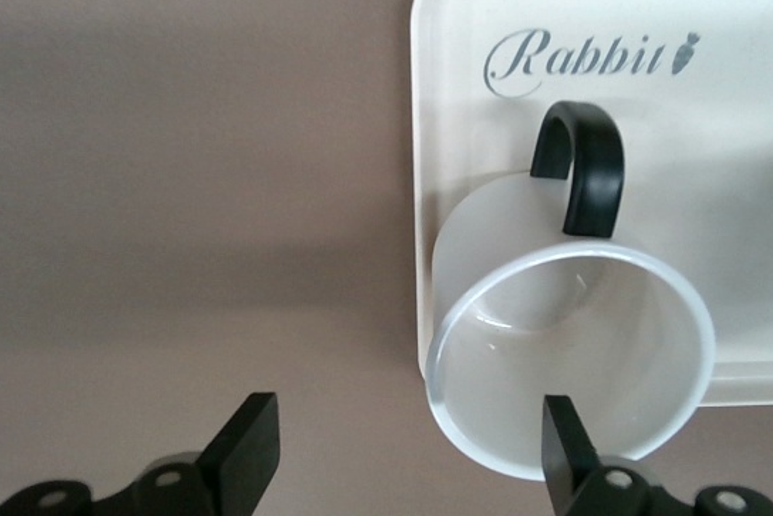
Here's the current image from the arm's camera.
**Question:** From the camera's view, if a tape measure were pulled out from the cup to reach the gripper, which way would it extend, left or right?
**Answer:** left

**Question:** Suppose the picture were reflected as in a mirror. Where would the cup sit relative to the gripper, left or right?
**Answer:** left

